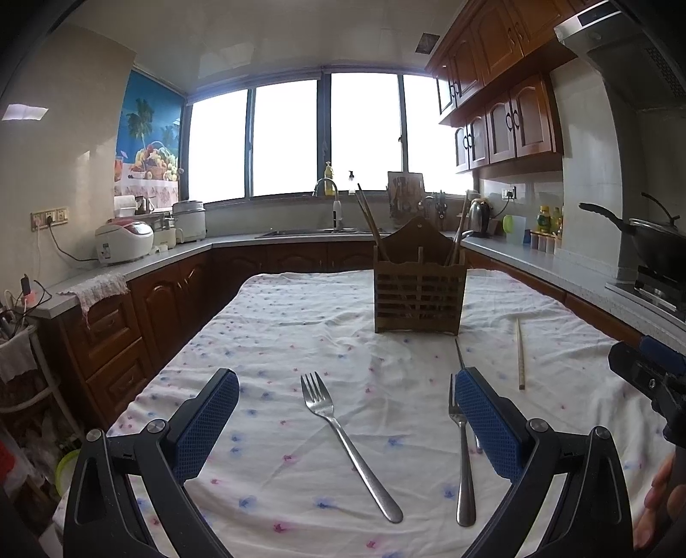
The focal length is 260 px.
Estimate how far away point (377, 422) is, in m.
0.236
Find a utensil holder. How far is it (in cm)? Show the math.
Position in the image: (415, 297)
Edges: (374, 289), (464, 292)
Size in the image = √((464 − 374)² + (292 − 289)²) = 90 px
True size ≈ 14.4 cm
Depth = focal length × true size / size in the image = 260 × 14.4 / 90 = 41.6 cm
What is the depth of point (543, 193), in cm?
115.5
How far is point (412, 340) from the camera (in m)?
0.394
